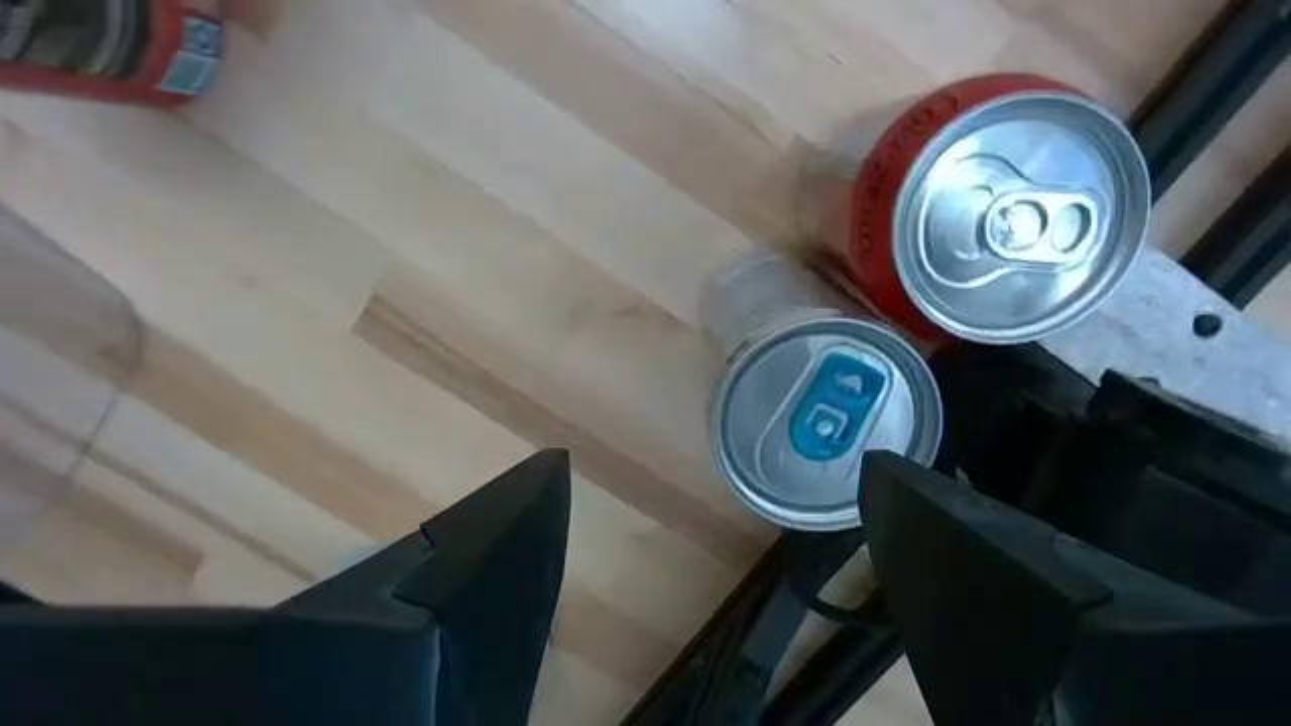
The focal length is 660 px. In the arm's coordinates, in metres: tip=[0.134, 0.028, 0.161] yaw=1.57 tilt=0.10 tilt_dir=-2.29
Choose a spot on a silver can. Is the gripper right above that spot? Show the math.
Silver can: at (828, 394)
Going straight down, the gripper lands at: (716, 394)
Offset right in the picture ≈ 0.025 m
Offset up in the picture ≈ 0.001 m
Picture right, in the arm's axes = (cos(yaw), sin(yaw)) = (cos(1.57), sin(1.57)) = (0.001, 1.000)
Picture up, in the arm's axes = (-sin(yaw), cos(yaw)) = (-1.000, 0.001)
Move = offset right × picture right + offset up × picture up = 0.025 × (0.001, 1.000) + 0.001 × (-1.000, 0.001) = (-0.001, 0.025) m
Target = tip + move = (0.134, 0.028) + (-0.001, 0.025) = (0.133, 0.053) m
Length of the move = √((-0.001)² + 0.025²) = 0.025 m
Lined up (within 0.02 m)? 0.025 ≥ 0.02, so no
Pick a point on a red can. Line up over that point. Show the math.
Red can: at (128, 51)
Going straight down, the gripper lands at: (716, 394)
Offset right in the picture ≈ -0.197 m
Offset up in the picture ≈ 0.088 m
Picture right, in the arm's axes = (cos(yaw), sin(yaw)) = (cos(1.57), sin(1.57)) = (0.001, 1.000)
Picture up, in the arm's axes = (-sin(yaw), cos(yaw)) = (-1.000, 0.001)
Move = offset right × picture right + offset up × picture up = -0.197 × (0.001, 1.000) + 0.088 × (-1.000, 0.001) = (-0.088, -0.197) m
Target = tip + move = (0.134, 0.028) + (-0.088, -0.197) = (0.046, -0.169) m
Length of the move = √((-0.088)² + (-0.197)²) = 0.216 m
Lined up before moving (within 0.02 m)? 0.216 ≥ 0.02, so no
